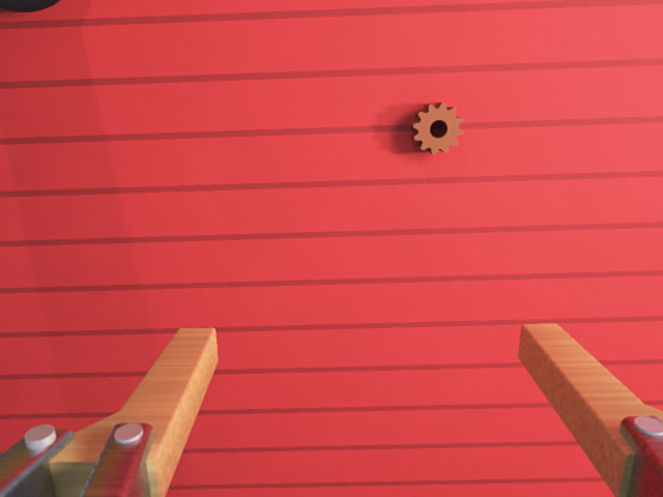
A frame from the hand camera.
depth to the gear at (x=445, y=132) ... 331 millimeters
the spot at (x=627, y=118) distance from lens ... 341 millimeters
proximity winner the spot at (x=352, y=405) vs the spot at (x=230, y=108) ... the spot at (x=230, y=108)
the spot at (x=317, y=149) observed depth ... 349 millimeters
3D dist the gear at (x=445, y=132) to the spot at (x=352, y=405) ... 221 millimeters
